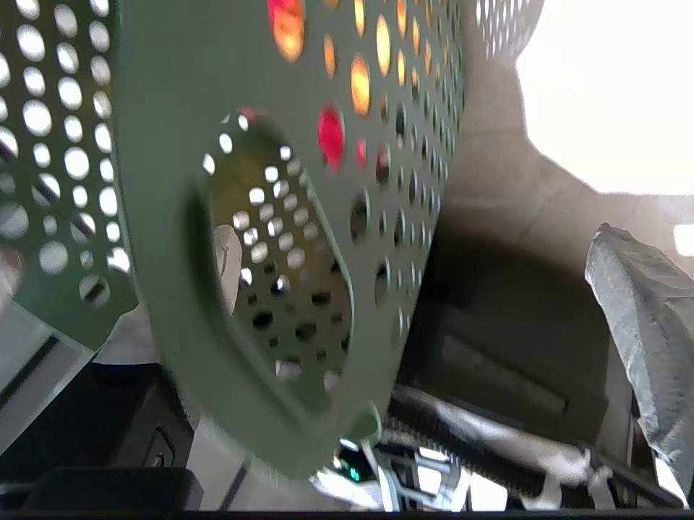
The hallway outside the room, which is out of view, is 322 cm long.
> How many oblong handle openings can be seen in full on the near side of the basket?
There is one oblong handle opening.
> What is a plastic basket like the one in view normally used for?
Holding or carrying things, such as laundry.
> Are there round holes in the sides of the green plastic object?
Yes, its sides are covered in round holes.
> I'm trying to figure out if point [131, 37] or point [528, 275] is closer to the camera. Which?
point [131, 37]
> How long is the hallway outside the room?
322 cm
